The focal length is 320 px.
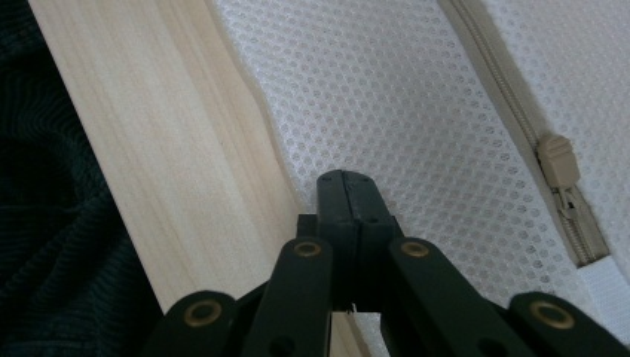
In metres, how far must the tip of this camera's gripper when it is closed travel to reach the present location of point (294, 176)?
0.02

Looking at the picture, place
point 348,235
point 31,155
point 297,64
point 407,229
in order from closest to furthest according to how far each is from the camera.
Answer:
point 348,235, point 407,229, point 297,64, point 31,155

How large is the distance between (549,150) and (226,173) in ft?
0.37

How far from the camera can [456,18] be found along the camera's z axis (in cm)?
11.9

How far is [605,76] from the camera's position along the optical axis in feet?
0.38

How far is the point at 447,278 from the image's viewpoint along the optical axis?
2.43 inches

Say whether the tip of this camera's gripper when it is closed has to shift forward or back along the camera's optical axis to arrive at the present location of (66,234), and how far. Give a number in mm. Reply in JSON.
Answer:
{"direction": "forward", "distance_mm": 33}

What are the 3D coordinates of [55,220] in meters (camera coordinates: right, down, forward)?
(-0.122, 0.020, 0.151)

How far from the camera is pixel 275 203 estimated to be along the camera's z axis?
0.384 ft

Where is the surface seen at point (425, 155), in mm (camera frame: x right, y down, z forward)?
(34, -7, 99)

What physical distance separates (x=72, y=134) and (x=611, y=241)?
0.21m

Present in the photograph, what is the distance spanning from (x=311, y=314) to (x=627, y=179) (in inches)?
4.90

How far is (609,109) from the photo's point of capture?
0.11 m

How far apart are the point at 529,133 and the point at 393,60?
0.180 ft

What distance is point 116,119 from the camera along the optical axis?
0.405ft

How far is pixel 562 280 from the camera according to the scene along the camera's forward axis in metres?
0.09

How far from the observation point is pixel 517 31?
0.12m

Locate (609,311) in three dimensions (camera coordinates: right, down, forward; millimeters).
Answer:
(84, 37, 91)

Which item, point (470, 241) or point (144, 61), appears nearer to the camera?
point (470, 241)

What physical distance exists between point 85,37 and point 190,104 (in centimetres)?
5.2

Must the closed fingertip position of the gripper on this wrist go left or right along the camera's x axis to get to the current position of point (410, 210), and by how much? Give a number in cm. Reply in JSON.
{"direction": "right", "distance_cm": 2.1}

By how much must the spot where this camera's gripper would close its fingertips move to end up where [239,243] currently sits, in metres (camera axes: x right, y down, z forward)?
(-0.036, 0.015, 0.004)

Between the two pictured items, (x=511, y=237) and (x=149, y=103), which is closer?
(x=511, y=237)

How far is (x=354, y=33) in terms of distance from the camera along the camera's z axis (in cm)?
12.1

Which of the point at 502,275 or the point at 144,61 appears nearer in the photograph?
the point at 502,275

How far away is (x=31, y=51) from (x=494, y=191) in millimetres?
192

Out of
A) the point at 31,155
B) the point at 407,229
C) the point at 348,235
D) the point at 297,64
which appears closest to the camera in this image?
the point at 348,235
